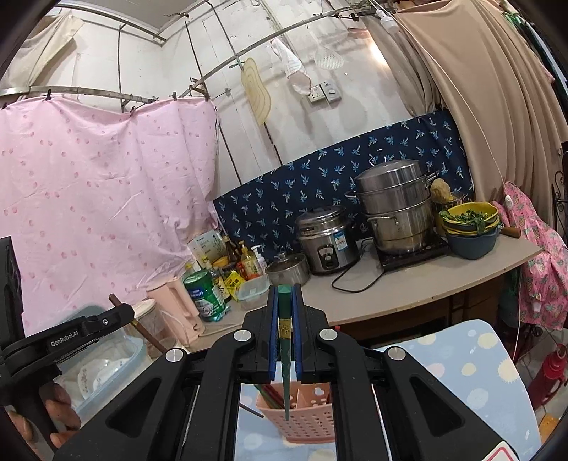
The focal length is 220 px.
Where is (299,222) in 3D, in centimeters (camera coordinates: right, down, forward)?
(5.9, -6.9, 93.6)

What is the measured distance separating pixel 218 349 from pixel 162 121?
1.258m

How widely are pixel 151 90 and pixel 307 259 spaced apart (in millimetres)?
1436

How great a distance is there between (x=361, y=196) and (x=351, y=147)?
1.169 ft

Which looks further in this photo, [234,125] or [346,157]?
[234,125]

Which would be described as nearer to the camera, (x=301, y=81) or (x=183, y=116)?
(x=301, y=81)

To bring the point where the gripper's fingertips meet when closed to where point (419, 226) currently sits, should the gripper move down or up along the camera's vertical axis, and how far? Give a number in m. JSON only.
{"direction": "up", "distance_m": 0.078}

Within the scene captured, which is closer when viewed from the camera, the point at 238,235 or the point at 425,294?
the point at 425,294

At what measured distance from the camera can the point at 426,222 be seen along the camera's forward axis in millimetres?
682

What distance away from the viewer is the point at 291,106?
110.7 cm

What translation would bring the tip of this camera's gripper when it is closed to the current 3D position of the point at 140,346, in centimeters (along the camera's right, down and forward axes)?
(-34.0, 21.8, 25.7)

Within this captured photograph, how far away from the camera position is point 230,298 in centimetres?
105.0

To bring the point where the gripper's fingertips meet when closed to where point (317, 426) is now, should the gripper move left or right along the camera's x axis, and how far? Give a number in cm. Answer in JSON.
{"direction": "right", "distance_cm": 5.1}

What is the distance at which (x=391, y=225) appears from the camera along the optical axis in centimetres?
70.4

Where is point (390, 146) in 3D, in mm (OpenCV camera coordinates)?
(516, -452, 931)

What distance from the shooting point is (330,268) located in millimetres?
903

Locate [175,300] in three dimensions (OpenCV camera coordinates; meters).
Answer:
(-0.387, 0.218, 0.684)

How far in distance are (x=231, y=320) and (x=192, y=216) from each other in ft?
1.983

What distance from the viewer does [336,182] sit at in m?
1.063

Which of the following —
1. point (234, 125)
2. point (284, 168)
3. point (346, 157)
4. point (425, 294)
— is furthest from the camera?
point (234, 125)

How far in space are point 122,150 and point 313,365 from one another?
1.104m

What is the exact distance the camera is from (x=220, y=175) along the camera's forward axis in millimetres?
1342

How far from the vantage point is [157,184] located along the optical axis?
3.102ft

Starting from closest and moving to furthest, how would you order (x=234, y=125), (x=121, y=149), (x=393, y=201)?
(x=393, y=201) < (x=121, y=149) < (x=234, y=125)

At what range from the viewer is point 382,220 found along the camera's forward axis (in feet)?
2.363

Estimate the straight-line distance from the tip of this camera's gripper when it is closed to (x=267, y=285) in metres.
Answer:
0.790

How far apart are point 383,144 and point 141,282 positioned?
125.3 cm
